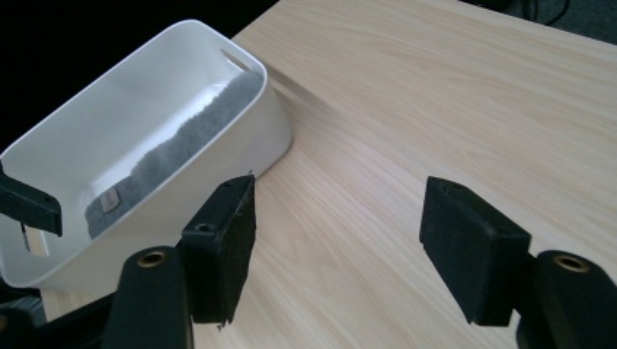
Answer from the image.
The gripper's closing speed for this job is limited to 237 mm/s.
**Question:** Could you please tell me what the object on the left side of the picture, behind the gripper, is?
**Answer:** A white plastic bin

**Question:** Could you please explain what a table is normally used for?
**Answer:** A table is normally used as a flat surface for putting things on or working at.

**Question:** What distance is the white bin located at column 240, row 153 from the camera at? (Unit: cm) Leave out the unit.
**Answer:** 29.3

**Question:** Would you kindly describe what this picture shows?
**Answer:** A black gripper is held over a light wood-grain table, with a white bin holding a soft grey fabric item on the left.

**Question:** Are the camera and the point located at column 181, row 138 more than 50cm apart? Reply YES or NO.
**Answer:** NO

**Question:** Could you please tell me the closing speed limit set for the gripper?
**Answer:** The gripper's closing speed is limited to 237 mm/s.

